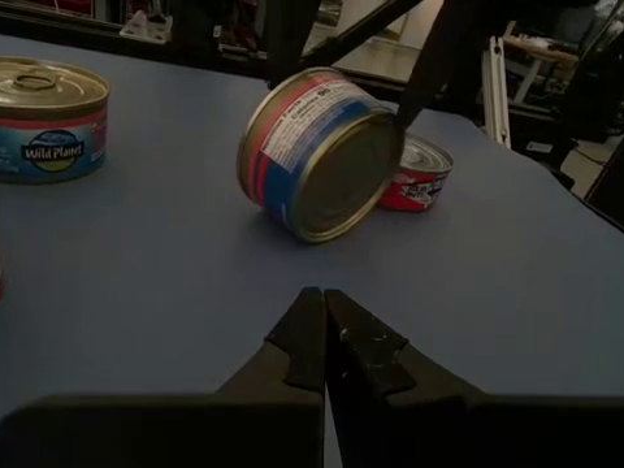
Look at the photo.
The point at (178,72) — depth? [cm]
It's roughly 45.1 cm from the lens.
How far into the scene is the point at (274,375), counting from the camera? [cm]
Close to 6.3 cm.
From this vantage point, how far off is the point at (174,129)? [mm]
Close to 317 mm.
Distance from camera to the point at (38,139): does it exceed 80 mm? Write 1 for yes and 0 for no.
1
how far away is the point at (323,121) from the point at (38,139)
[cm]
Approximately 14.3 cm.
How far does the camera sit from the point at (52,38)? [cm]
It's 43.5 cm away.
